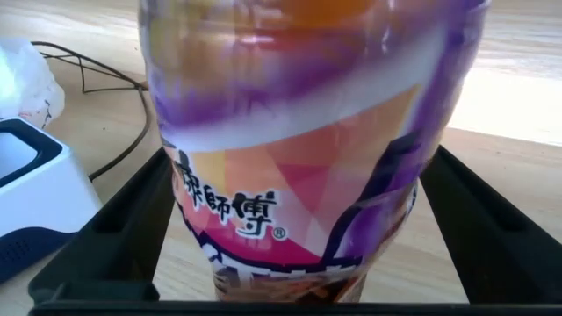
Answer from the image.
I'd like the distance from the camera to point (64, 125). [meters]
Around 0.374 m.
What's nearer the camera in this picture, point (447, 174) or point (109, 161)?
Point (447, 174) is closer to the camera.
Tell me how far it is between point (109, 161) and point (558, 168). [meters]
Best guess: 0.486 m.
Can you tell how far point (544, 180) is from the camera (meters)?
Estimated at 0.294 m.
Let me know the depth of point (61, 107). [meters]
Close to 0.361 m.
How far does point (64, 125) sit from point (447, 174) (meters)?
Estimated: 0.438 m.
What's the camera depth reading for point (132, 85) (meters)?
Close to 0.472 m.
